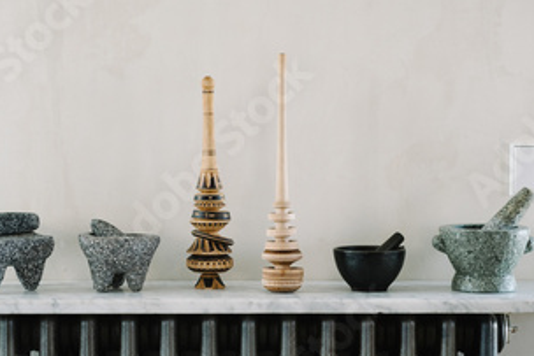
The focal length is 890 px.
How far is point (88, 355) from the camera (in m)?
1.34
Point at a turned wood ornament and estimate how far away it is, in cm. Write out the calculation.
Location: (281, 216)
Edge pixels: (281, 53), (281, 291)
Span in pixels = 291 - 53 = 238 px
Actual span ≈ 36.2 cm
Depth = focal length * actual span / span in pixels = 890 * 36.2 / 238 = 135.4 cm
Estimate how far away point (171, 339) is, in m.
1.33
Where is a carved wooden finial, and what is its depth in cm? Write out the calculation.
Location: (209, 209)
Edge pixels: (208, 76), (209, 288)
Span in pixels = sqrt((209 - 208)^2 + (288 - 76)^2) = 212 px
Actual span ≈ 33.0 cm
Depth = focal length * actual span / span in pixels = 890 * 33.0 / 212 = 138.5 cm
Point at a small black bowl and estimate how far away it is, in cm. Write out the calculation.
Location: (368, 267)
Edge pixels: (334, 260), (399, 269)
Span in pixels = sqrt((399 - 334)^2 + (269 - 260)^2) = 66 px
Actual span ≈ 9.9 cm
Depth = focal length * actual span / span in pixels = 890 * 9.9 / 66 = 133.5 cm
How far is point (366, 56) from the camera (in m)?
1.49
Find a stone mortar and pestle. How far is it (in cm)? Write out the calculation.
Location: (487, 248)
Edge pixels: (452, 284), (533, 195)
Span in pixels = sqrt((533 - 452)^2 + (284 - 195)^2) = 120 px
Actual span ≈ 18.1 cm
Depth = focal length * actual span / span in pixels = 890 * 18.1 / 120 = 134.2 cm
